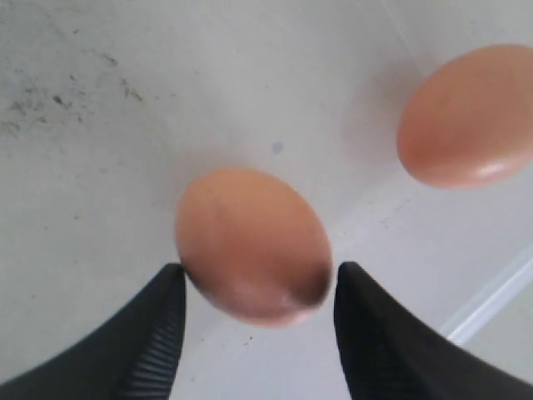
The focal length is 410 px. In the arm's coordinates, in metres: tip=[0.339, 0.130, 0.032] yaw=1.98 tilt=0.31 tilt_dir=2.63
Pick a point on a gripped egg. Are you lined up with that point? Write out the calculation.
Gripped egg: pixel (251, 242)
Where the gripper would land: (263, 291)
Error right in the picture ~ -0.006 m
Error up in the picture ~ 0.019 m
Picture right, in the arm's axes = (cos(yaw), sin(yaw)) = (cos(1.98), sin(1.98)) = (-0.398, 0.917)
Picture up, in the arm's axes = (-sin(yaw), cos(yaw)) = (-0.917, -0.398)
Move = error right * picture right + error up * picture up = -0.006 * (-0.398, 0.917) + 0.019 * (-0.917, -0.398) = (-0.015, -0.013) m
Goal = tip + move = (0.339, 0.130) + (-0.015, -0.013) = (0.324, 0.117) m
Distance to move = sqrt((-0.015)**2 + (-0.013)**2) = 0.01985 m
Lined up (within 0.02 m)? 0.01985 < 0.02, so yes
